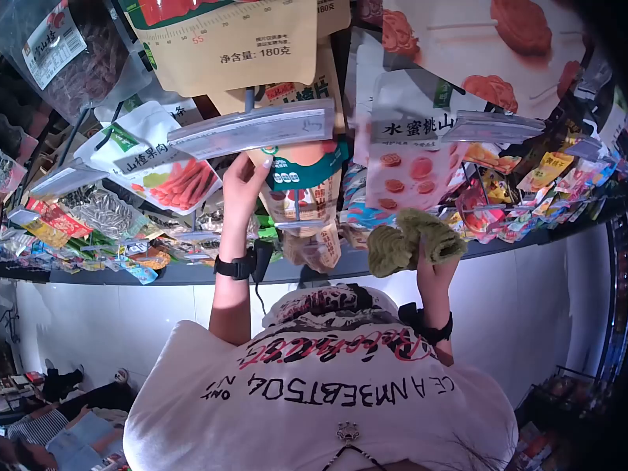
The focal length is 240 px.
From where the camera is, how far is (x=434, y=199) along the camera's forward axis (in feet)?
1.174

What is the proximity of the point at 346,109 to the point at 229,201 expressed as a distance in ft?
0.727

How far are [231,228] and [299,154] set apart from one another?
0.479ft

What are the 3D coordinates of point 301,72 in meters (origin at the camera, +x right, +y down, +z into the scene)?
(-0.004, -0.093, 0.116)

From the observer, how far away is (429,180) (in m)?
0.313

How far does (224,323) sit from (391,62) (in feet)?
1.403

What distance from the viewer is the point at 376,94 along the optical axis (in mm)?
193

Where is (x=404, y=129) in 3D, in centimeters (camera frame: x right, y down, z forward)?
(10.1, -11.3, 23.3)

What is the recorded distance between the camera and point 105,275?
4.151 feet

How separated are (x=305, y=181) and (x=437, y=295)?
264mm

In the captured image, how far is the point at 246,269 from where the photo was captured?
1.181 feet

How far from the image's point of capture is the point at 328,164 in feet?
1.224

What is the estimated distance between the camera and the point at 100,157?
0.215m

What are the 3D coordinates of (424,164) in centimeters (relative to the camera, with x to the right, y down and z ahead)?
(14.8, -9.2, 28.7)

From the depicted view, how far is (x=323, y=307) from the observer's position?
452 millimetres

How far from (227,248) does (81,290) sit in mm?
2128

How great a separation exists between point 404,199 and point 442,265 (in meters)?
0.118

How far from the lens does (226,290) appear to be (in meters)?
0.353
